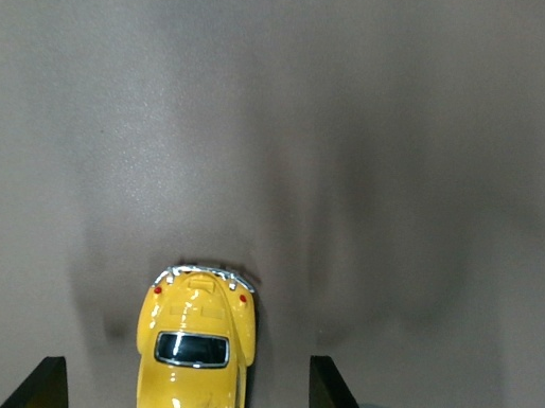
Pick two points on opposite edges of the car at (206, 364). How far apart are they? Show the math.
Real span ≈ 4.2 cm
Edges: (140, 363), (251, 366)
Apparent span = sqrt((251 - 140)^2 + (366 - 363)^2) = 111 px
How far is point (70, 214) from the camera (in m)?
0.163
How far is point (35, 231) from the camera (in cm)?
16.6
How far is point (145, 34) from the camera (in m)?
0.149
